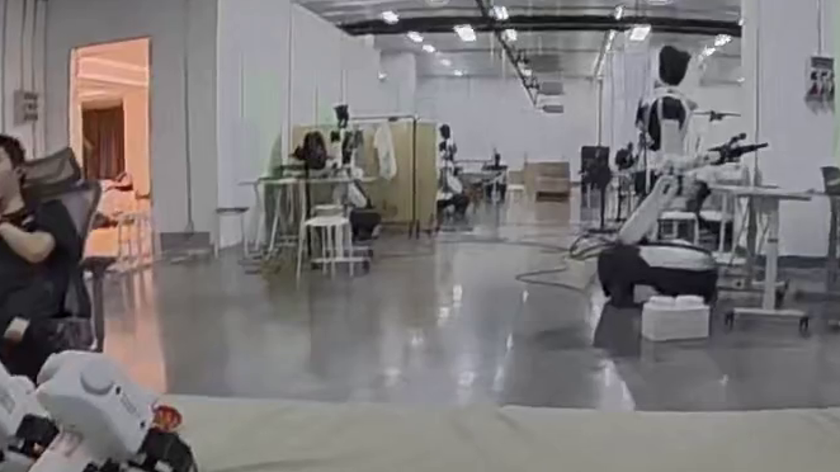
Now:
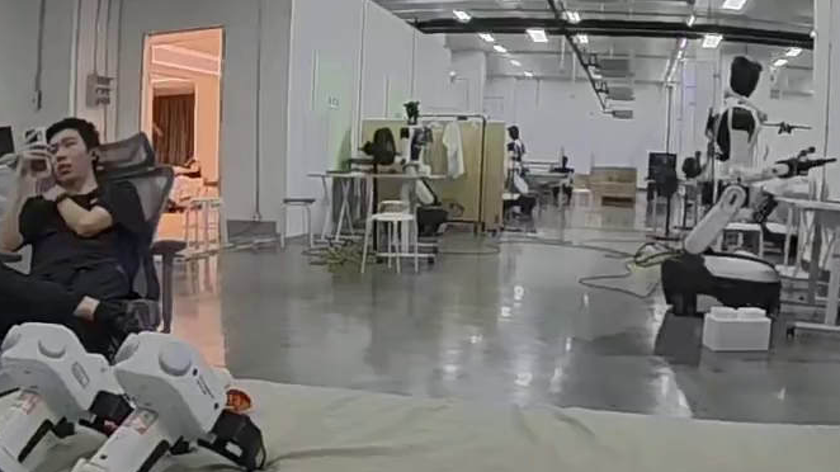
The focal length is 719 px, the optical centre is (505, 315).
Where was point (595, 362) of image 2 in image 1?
[536, 358]
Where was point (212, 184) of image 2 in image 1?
[144, 197]
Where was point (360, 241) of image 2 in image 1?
[295, 248]
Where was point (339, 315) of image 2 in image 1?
[276, 324]
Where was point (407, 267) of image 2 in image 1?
[343, 271]
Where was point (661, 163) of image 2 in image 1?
[594, 156]
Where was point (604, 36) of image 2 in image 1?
[533, 31]
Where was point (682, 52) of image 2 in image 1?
[610, 45]
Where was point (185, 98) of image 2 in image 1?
[114, 111]
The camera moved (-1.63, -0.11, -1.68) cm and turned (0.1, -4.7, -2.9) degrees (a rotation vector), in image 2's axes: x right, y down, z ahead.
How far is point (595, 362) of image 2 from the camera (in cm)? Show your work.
Same point in image 1: (536, 358)
Lens distortion: small
Corrected for the turn = (536, 358) rotated by (-0.1, 4.7, 2.9) degrees = (593, 363)
Shift in x = 593 - 595 = -2 px, too small to triangulate
Depth by eye ~ 327.7 cm
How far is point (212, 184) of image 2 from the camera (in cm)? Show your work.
Same point in image 1: (144, 197)
Lens distortion: too large to triangulate
Depth by eye ~ 667.4 cm
